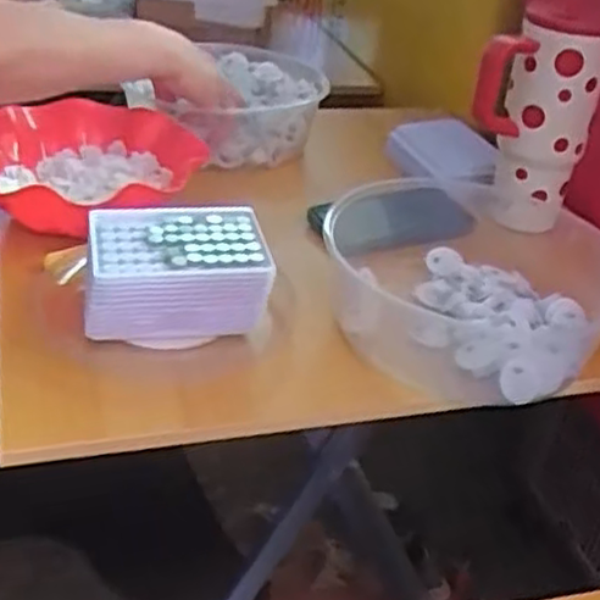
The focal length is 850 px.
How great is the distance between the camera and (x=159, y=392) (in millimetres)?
601

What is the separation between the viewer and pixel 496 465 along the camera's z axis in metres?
1.212

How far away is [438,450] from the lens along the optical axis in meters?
1.208

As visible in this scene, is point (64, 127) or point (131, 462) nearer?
point (131, 462)

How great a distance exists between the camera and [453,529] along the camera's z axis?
4.083 feet

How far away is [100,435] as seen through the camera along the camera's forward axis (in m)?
0.558

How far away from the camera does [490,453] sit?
120.6 cm

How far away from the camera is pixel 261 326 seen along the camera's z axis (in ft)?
2.199

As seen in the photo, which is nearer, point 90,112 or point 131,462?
point 131,462

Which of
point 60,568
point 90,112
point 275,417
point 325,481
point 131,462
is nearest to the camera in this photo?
point 275,417

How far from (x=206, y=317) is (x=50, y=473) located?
0.209 metres

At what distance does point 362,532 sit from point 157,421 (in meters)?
0.699

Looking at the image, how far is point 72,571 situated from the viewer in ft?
3.855

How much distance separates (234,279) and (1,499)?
0.921 feet

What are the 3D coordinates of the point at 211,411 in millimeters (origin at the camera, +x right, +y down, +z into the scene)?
(-61, 76, 585)

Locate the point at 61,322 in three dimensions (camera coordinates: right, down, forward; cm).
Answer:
(-18.5, 1.7, 65.4)

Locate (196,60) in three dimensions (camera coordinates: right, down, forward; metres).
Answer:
(-0.110, -0.256, 0.892)

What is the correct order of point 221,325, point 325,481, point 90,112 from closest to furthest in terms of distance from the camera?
point 221,325 → point 325,481 → point 90,112

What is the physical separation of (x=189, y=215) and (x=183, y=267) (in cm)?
6.8

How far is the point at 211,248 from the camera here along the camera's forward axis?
25.80 inches

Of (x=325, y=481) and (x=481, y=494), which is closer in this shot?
(x=325, y=481)

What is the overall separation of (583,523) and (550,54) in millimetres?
677

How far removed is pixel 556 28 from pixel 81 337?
0.626 metres
